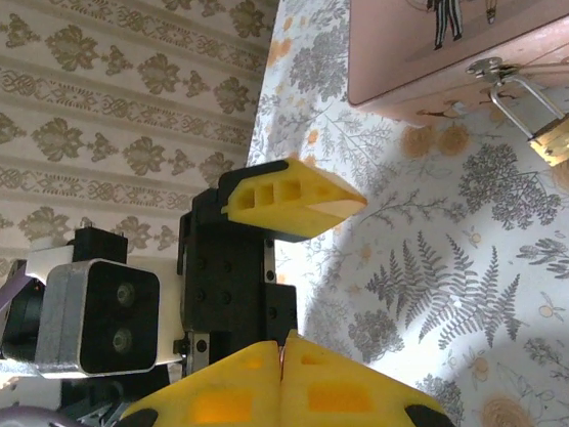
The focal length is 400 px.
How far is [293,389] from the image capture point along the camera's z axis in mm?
68

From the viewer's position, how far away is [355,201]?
168 millimetres

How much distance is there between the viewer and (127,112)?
0.656 m

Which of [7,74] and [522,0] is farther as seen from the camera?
[7,74]

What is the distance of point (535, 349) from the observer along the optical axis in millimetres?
287

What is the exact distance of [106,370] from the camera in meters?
0.144

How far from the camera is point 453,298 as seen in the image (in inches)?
13.53

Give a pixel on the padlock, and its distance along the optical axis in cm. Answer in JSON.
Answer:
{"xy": [563, 139], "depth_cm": 26.9}

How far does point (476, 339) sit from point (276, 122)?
424 mm

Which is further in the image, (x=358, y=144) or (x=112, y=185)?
(x=112, y=185)

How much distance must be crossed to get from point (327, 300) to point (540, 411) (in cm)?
23.8

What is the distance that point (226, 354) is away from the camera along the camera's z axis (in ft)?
0.631

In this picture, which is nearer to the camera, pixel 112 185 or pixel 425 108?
pixel 425 108

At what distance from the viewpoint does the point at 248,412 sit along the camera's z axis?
69 millimetres

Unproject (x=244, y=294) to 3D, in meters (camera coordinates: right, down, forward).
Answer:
(-0.021, 0.042, 0.207)

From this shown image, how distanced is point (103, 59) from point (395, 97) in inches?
19.96

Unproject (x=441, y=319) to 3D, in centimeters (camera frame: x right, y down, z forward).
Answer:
(13.7, 9.3, 35.1)

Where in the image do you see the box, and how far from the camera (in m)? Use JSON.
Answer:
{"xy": [478, 35], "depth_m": 0.256}

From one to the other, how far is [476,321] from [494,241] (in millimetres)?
66
